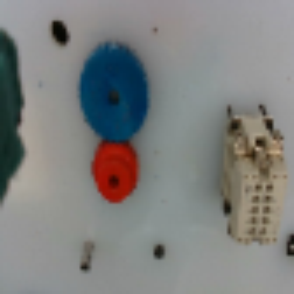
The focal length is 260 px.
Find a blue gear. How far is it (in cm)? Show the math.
Position in the image: (113, 85)
Endpoints: (113, 43), (113, 138)
Apparent span = 138 − 43 = 95 px
True span ≈ 10.4 cm
Depth = focal length × true span ÷ apparent span = 260 × 10.4 ÷ 95 = 28.5 cm
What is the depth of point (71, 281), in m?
0.41
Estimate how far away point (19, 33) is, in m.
0.29
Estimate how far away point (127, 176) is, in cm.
30.2
